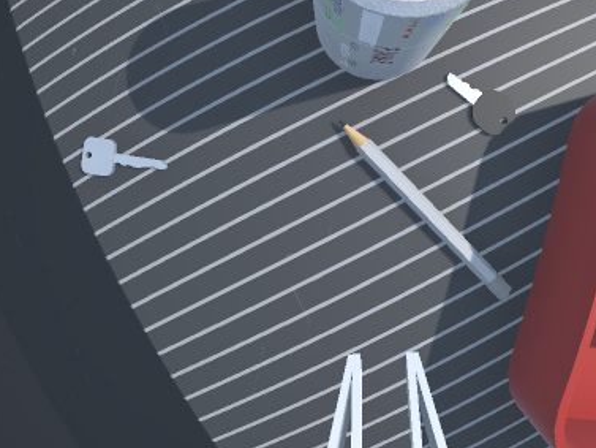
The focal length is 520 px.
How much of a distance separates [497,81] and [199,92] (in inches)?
6.49

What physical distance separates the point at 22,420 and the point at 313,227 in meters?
1.219

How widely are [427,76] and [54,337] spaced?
1104 mm

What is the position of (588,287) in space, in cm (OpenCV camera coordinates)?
(13.1, 3.1, 20.7)

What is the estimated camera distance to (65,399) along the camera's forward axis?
111.3 centimetres

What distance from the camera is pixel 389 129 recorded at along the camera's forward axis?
0.270 metres

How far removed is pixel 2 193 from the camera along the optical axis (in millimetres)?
1075

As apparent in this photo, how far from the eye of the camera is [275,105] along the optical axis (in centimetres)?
27.3

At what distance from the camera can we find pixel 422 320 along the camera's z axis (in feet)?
0.915

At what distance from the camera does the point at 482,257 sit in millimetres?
273

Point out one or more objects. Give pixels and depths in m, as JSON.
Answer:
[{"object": "key", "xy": [486, 106], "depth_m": 0.262}, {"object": "pencil", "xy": [427, 212], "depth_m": 0.264}]

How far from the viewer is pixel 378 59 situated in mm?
215

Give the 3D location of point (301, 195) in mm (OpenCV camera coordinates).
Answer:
(2, -15, 277)

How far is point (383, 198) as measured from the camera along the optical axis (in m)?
0.274
